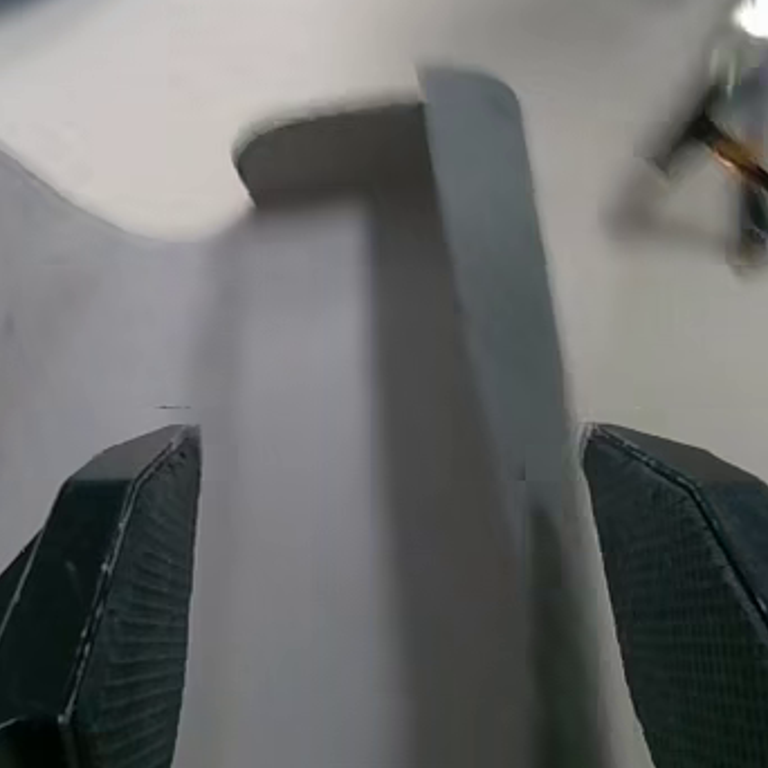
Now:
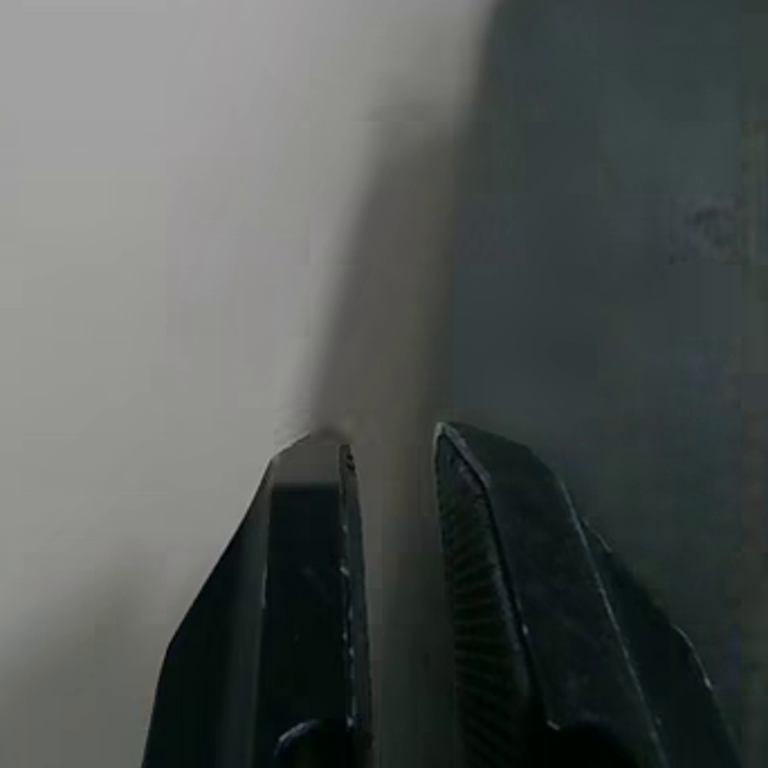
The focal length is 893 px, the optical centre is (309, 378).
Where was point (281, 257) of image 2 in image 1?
[249, 350]
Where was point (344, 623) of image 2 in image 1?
on the gripper
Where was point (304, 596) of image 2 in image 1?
on the gripper
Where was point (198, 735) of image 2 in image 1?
on the gripper
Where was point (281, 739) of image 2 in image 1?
on the gripper
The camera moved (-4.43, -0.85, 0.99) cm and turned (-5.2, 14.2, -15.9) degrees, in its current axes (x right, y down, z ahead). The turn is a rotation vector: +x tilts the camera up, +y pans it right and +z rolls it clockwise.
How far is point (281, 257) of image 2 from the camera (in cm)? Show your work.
Match in image 1: (249, 350)
Lens distortion: small
Corrected for the turn = (249, 350) rotated by (5.2, -14.2, 15.9) degrees = (42, 218)
Disparity in x = 42 − 281 = -239 px
Pixels from centre = 42 − 309 = -267 px
Depth = (focal length × move right − pixels from centre × move ahead) / disparity = (893 × (-4.43) − (-267) × 0.99) / (-239) = (-3955.99 − (-264.33)) / (-239) = -3691.66 / (-239) = 15.4 cm
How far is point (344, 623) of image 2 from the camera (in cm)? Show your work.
Match in image 1: it moves with the camera, so can't triangulate
Depth ≈ 6.5 cm
